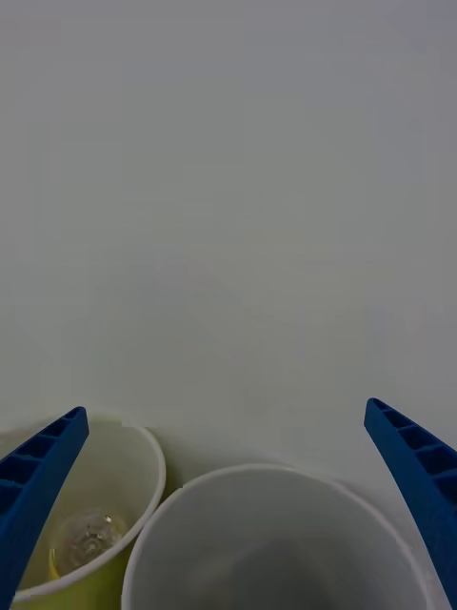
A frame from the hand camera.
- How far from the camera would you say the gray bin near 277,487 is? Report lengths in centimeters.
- About 34.7 cm.
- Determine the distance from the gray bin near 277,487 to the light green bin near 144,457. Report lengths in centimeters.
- About 14.6 cm.
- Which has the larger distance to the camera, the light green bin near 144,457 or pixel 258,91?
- The light green bin near 144,457.
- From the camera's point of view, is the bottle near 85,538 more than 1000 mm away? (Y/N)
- N.
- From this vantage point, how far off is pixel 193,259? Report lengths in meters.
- About 0.338 m.
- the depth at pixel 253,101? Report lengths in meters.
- About 0.291 m.
